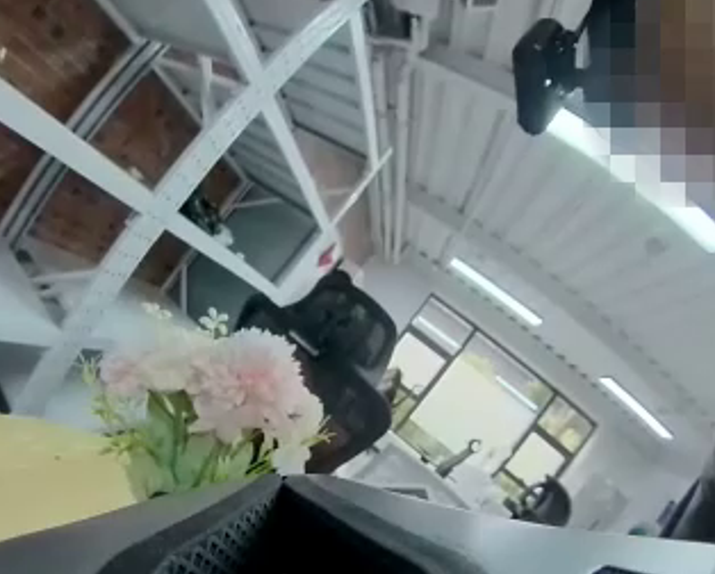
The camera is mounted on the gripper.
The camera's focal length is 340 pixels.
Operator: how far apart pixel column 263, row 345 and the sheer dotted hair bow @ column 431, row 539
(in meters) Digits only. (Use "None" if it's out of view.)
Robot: None
Operator: What distance is the flowers @ column 208, row 386 from the camera at in meters? Digits only. (Use "None" if it's out of view.)
Robot: 0.17
Operator: Which is at a greater distance from the camera, pixel column 411, row 181 or pixel column 326, row 354?
Robot: pixel column 411, row 181
Operator: What's the distance from my viewpoint to pixel column 513, row 367 in meters? Digits only.
Robot: 5.19
